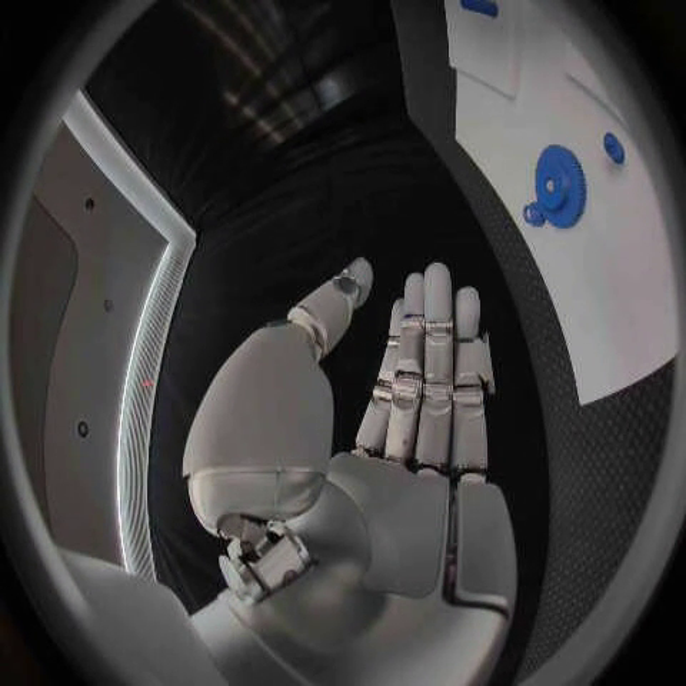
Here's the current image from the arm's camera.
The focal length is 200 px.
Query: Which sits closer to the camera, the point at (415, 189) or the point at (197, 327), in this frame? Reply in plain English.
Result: Between the point at (415, 189) and the point at (197, 327), the lens is nearest to the point at (415, 189).
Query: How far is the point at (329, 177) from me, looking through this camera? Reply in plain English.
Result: The image puts the point at (329, 177) at a depth of 878 millimetres.
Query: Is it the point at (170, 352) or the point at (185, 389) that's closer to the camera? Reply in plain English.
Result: In the comparison between the point at (170, 352) and the point at (185, 389), the closer to the camera is the point at (185, 389).
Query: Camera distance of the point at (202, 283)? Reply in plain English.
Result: By my estimate, the point at (202, 283) is 1051 millimetres from the camera.
